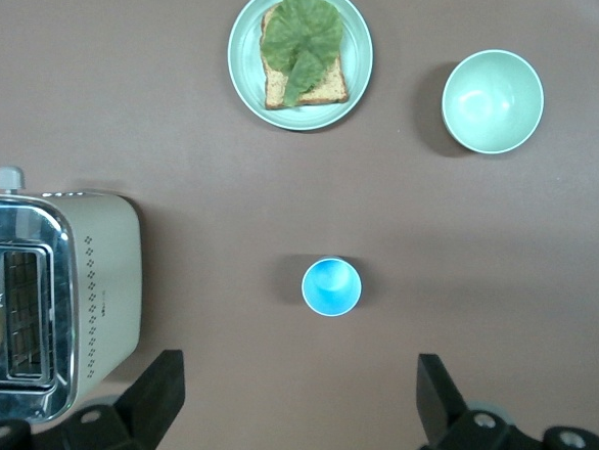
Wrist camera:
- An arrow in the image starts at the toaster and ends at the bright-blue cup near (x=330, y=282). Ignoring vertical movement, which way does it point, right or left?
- Right.
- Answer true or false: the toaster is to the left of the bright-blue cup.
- True.
